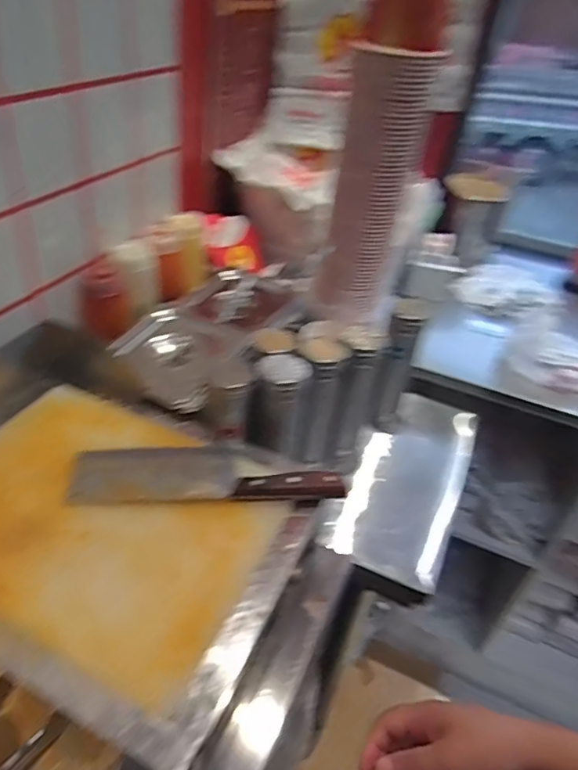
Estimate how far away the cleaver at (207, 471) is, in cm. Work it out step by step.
Opposite edges: (69, 481), (342, 476)
Real size ≈ 30.5 cm
Size in pixels = sqrt((342 - 69)^2 + (481 - 476)^2) = 273 px
Focal length ≈ 550 px
Distance = focal length * real size / size in pixels = 550 * 30.5 / 273 = 61.4 cm
